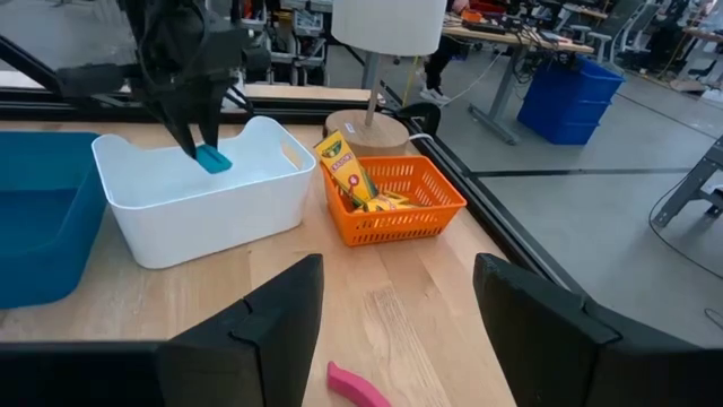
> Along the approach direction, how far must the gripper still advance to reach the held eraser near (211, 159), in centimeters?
28.7 cm
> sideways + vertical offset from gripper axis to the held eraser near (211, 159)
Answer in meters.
left by 0.174 m / down by 0.037 m
